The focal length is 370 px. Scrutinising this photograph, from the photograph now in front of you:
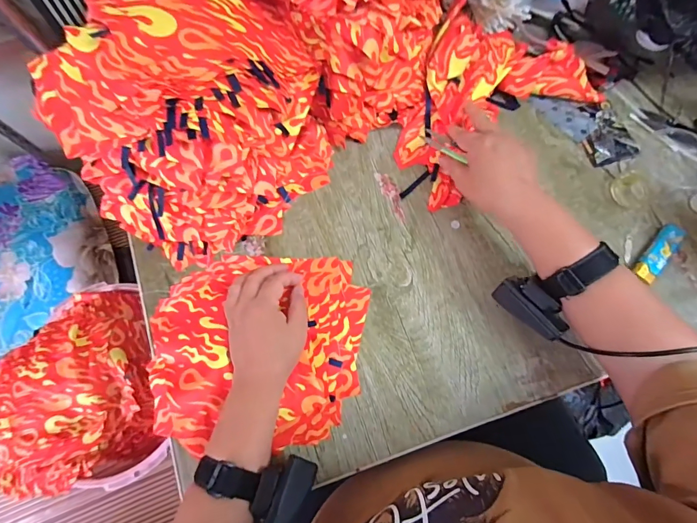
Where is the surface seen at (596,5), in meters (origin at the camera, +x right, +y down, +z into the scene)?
(0.352, -0.365, 0.529)

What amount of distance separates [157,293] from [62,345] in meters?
0.26

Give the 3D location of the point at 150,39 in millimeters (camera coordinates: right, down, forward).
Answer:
(-169, -189, 318)

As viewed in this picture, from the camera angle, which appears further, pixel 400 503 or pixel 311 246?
pixel 311 246

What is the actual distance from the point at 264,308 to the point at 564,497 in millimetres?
284

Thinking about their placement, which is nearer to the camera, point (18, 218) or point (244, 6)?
point (244, 6)

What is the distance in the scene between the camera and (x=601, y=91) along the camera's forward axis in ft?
1.58

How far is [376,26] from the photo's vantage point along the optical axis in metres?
0.39

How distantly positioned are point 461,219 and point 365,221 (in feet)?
0.38

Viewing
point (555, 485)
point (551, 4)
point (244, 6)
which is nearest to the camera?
point (555, 485)

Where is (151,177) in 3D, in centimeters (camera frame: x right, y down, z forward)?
(-19.4, -8.3, 36.7)

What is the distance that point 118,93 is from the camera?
31.4cm

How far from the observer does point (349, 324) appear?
0.42 metres

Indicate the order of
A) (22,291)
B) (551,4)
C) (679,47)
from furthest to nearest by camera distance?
(22,291) → (551,4) → (679,47)

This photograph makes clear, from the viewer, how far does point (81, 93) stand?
0.32m

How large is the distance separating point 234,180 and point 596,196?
0.42m

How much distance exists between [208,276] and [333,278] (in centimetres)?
14.8

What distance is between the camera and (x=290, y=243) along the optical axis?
450mm

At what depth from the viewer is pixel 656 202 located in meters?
0.44

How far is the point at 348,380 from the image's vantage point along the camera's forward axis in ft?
1.30

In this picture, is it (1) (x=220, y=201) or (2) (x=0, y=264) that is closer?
(1) (x=220, y=201)

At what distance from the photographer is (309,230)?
1.489 ft

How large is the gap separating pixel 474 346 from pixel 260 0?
1.432 ft
